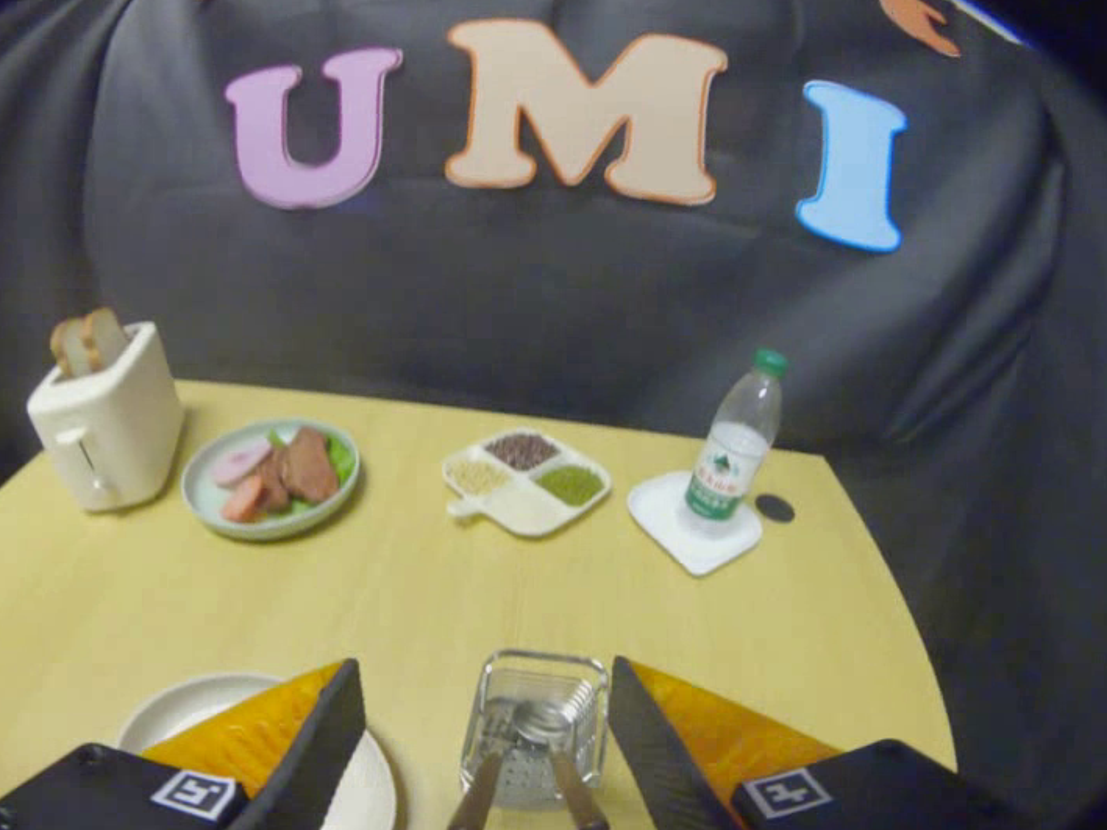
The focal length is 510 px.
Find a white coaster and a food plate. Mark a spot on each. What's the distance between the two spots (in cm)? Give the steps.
White coaster: at (703, 549), depth ≈ 46.3 cm
Food plate: at (516, 503), depth ≈ 51.2 cm
Offset across the image ≈ 18.8 cm
Depth offset = 51.2 - 46.3 = 4.9 cm
Straight-line distance = √(offset across the image² + depth offset²) = √(18.8² + 4.9²) = 19.4 cm
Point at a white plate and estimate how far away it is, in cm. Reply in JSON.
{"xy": [356, 827], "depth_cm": 23.6}
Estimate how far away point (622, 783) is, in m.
0.281
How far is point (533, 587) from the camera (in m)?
0.435
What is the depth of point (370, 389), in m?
0.768
